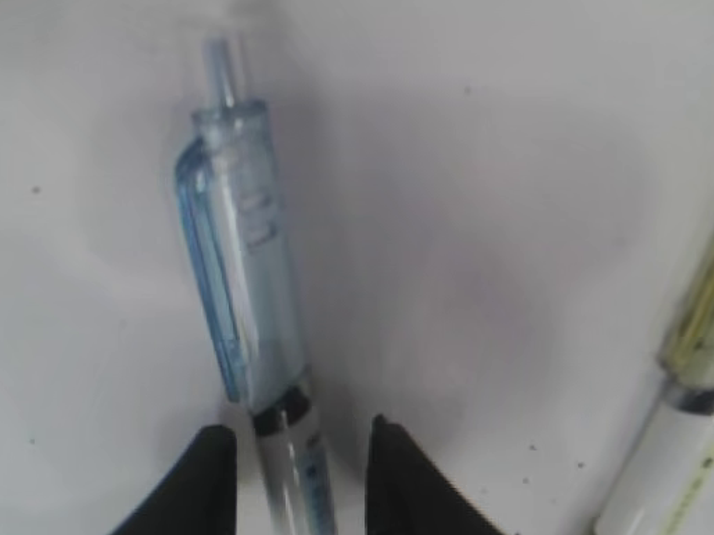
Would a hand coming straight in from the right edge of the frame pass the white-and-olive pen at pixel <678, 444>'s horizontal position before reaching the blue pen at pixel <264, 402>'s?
yes
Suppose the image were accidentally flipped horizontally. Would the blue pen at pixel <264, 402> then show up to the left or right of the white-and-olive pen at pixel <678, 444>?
right
